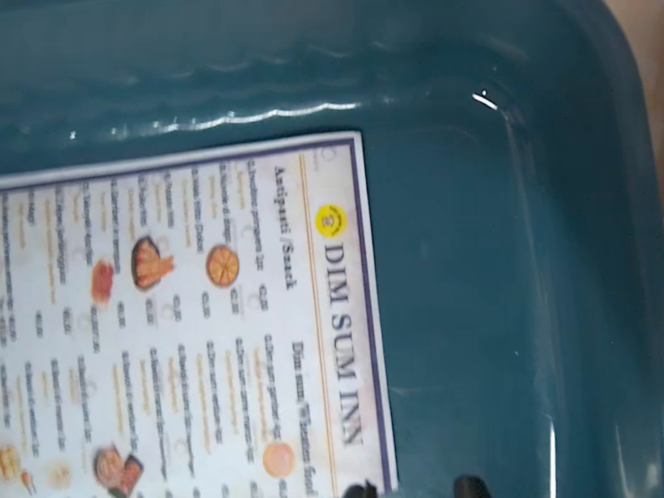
Prompt: distance from camera to pixel column 157, row 112?
a) 215 mm
b) 319 mm
Response: a

Prompt: How far apart, point to point, are pixel column 182, row 321 and pixel column 292, row 345?
a) 13 mm
b) 25 mm
c) 48 mm
d) 7 mm
Response: c

Prompt: I'm checking: pixel column 497, row 383 further than 400 mm from the camera?
a) No
b) Yes
Response: a

Prompt: From the camera, how far is pixel column 208, row 68?
a) 302 mm
b) 192 mm
Response: b

